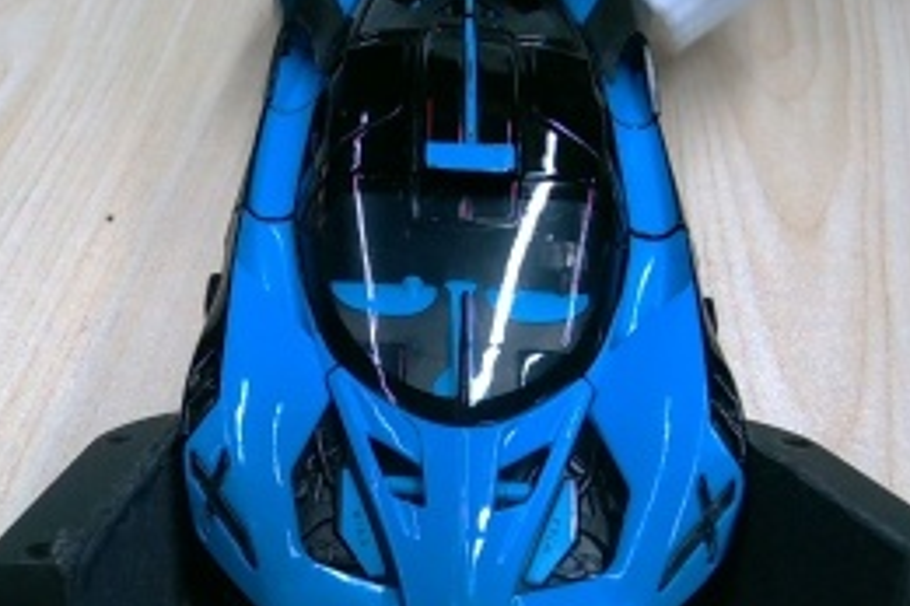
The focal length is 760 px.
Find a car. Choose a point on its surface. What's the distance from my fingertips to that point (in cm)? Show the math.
Where the fingertips would meet: at (442, 464), depth ≈ 11.4 cm
Car: at (463, 450), depth ≈ 8.0 cm
Ahead = object depth - fingertip depth = 8.0 - 11.4 = -3.4 cm
Right of the fingertips ≈ -0.1 cm
Down from the fingertips ≈ -0.4 cm
Distance = √(ahead² + right² + down²) = √((-3.4)² + (-0.1)² + (-0.4)²) = 3.4 cm
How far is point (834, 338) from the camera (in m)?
0.12
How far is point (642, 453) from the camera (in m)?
0.08
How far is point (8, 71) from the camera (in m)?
0.16
